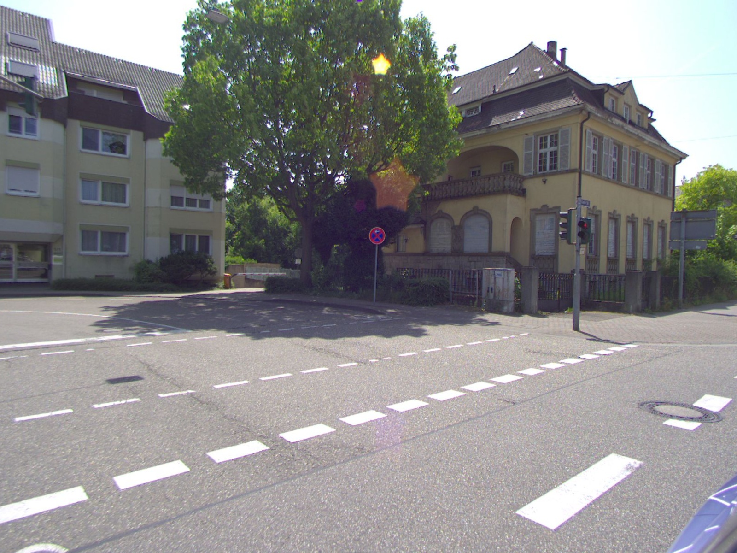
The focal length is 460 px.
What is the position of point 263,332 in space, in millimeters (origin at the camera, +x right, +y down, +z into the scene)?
(-2559, 1314, 11109)

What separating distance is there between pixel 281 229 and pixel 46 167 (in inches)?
1167

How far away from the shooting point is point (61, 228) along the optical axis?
2333 cm

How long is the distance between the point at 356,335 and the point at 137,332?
5.32m

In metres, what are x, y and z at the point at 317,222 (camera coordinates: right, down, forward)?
(-2.63, -2.67, 23.32)

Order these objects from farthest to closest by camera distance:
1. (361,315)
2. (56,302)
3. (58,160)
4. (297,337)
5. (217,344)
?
(58,160)
(56,302)
(361,315)
(297,337)
(217,344)

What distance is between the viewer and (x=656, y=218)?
91.6 feet

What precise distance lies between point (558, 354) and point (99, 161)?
25855 millimetres

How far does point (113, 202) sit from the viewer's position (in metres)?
25.8

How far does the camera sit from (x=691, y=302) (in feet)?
64.9

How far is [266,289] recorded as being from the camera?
22.1m

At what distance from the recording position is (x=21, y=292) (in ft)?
66.4

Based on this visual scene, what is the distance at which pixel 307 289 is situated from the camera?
21.5 metres

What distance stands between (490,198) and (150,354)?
62.7ft

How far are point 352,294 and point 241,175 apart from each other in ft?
21.9

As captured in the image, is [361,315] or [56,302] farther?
[56,302]

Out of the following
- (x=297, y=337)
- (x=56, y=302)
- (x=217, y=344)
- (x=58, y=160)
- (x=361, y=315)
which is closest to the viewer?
(x=217, y=344)

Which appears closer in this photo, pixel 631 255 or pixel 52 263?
pixel 52 263

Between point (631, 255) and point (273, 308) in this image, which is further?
point (631, 255)

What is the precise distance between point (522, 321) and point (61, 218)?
23.1m

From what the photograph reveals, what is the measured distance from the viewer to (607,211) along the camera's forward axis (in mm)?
23684

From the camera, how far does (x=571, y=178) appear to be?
2186 centimetres

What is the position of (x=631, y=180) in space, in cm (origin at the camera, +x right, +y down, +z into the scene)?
(1446, -505, 2547)
